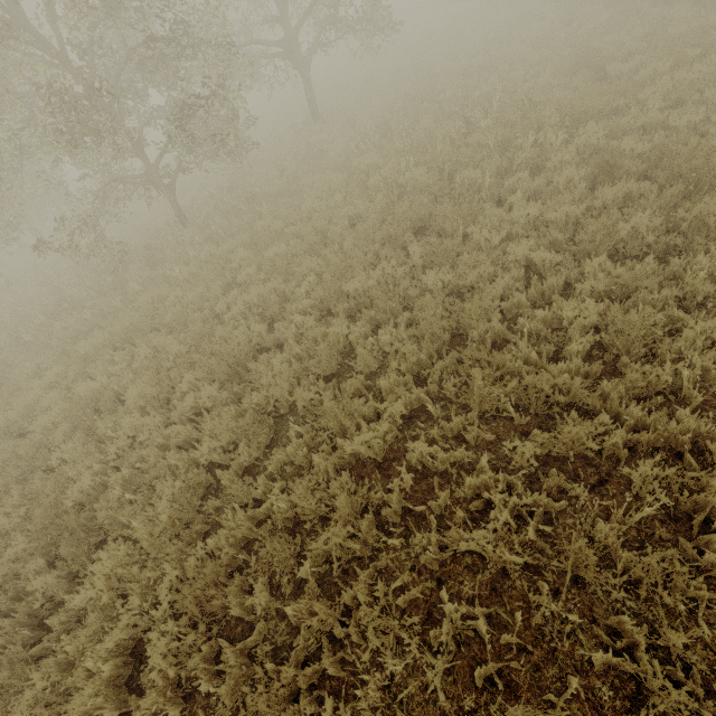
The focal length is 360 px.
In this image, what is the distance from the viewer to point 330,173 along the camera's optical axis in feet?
34.2

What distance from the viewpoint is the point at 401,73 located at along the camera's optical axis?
16.7m

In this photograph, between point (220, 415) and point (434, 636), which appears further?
point (220, 415)

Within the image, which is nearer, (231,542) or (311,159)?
(231,542)

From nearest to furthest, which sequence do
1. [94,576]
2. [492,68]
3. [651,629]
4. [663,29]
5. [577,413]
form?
1. [651,629]
2. [577,413]
3. [94,576]
4. [663,29]
5. [492,68]

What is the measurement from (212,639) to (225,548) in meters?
0.86

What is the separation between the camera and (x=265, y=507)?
14.4ft

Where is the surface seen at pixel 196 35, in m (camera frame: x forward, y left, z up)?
(9.14, 4.13, 8.24)

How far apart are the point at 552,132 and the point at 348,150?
23.2ft

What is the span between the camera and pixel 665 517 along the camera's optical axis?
10.5ft

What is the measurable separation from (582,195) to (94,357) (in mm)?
10914

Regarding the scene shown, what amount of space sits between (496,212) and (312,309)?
381cm

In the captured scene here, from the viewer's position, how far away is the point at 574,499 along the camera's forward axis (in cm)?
351

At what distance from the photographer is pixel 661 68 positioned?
7832 millimetres

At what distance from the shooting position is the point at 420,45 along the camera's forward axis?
2038cm

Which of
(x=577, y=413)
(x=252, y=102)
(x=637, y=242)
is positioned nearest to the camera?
(x=577, y=413)

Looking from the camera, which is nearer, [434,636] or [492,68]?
[434,636]

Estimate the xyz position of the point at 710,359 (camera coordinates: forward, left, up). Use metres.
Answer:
(3.72, -3.66, -0.02)

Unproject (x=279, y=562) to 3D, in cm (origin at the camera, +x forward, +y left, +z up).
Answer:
(389, 86, -222)

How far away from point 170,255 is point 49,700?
9.82m

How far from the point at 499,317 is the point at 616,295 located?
5.07 ft

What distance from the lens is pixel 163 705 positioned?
3.40 metres

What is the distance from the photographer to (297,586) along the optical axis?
385cm
